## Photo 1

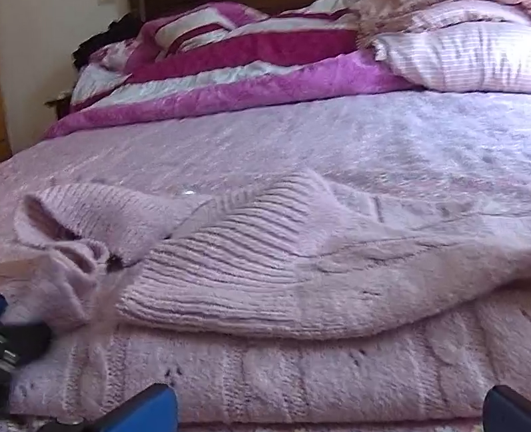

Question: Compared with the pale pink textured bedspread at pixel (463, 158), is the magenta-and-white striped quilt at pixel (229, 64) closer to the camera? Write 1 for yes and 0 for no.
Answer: 0

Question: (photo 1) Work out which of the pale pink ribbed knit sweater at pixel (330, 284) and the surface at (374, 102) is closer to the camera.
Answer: The pale pink ribbed knit sweater at pixel (330, 284).

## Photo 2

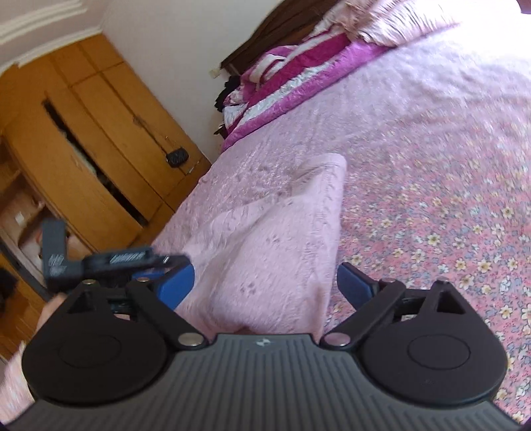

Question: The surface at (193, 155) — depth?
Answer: ~267 cm.

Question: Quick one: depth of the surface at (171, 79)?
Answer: ~225 cm.

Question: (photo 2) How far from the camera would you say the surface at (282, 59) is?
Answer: ~152 cm.

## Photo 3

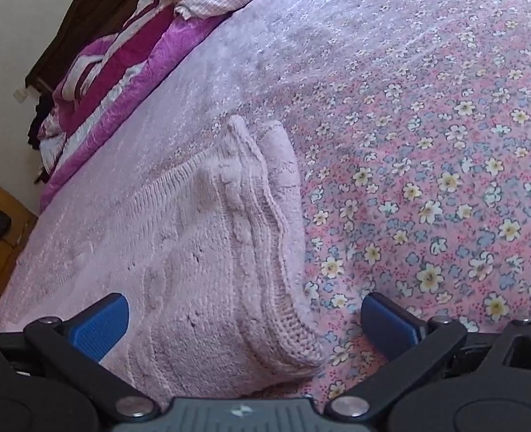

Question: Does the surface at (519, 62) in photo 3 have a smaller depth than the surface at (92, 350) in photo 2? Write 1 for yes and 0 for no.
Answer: 0

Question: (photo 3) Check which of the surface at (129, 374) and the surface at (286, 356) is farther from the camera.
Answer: The surface at (129, 374).

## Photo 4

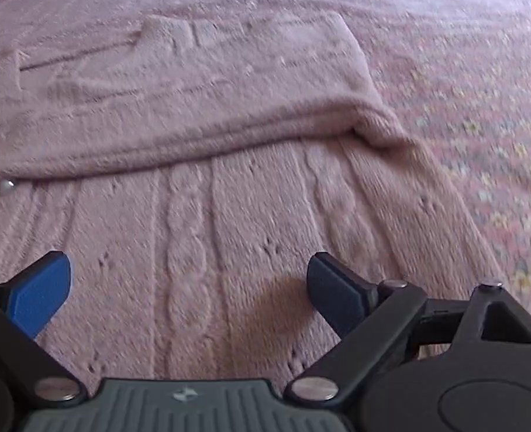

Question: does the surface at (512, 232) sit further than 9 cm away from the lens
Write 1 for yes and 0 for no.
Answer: 1

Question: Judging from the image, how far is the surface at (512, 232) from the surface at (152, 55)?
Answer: ~29 cm.

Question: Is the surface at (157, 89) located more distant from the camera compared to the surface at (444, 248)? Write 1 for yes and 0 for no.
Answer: 1

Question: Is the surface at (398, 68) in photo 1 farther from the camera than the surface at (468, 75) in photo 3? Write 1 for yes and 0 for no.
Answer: 1

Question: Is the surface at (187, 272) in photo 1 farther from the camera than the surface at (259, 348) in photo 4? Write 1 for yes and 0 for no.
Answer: 1

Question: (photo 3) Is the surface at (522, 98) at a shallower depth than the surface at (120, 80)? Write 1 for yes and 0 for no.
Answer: 1

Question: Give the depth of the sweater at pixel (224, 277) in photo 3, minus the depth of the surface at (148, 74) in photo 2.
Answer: -208 cm.

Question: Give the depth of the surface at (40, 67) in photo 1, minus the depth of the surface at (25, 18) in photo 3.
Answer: 81 cm.

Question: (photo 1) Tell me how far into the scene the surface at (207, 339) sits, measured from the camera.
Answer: ~20 cm.

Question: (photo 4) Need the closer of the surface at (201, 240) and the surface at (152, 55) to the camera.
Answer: The surface at (201, 240).

